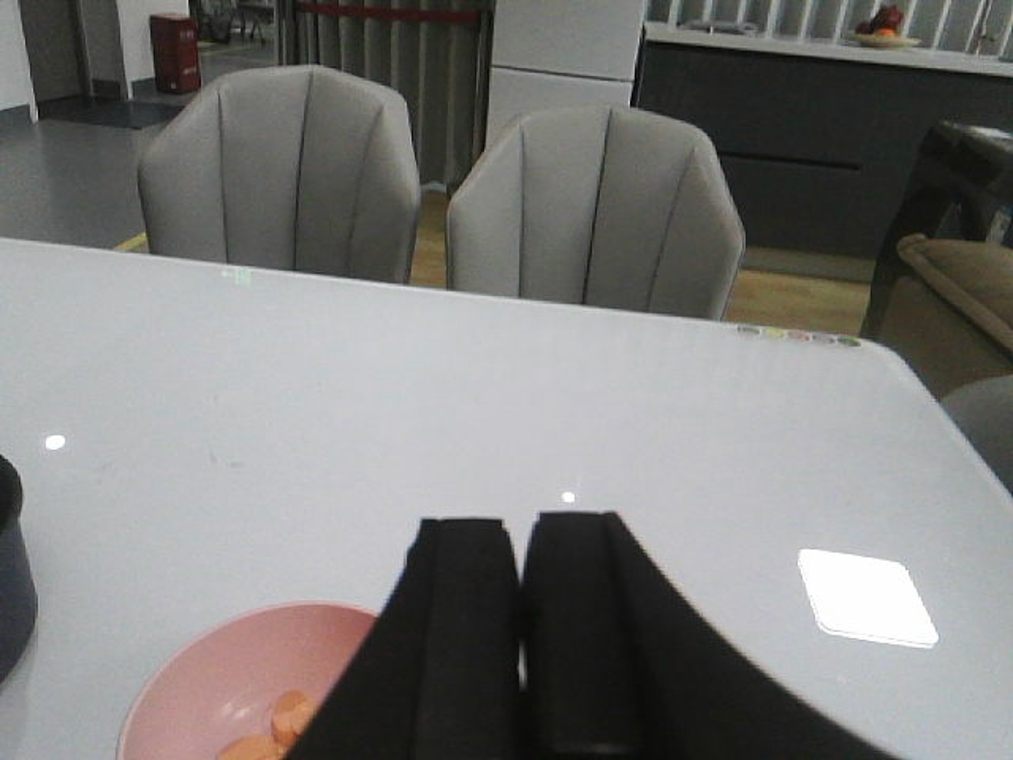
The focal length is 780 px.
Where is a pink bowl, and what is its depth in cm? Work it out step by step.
Position in the image: (212, 695)
Endpoints: (214, 628), (270, 731)
Apparent size = √((270 - 214)² + (731 - 628)²) = 117 px
True size ≈ 5.9 cm
Distance from the camera = focal length × true size / apparent size = 780 × 5.9 / 117 = 39.3 cm
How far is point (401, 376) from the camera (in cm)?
73.1
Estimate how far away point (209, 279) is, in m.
0.897
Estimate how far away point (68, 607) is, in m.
0.451
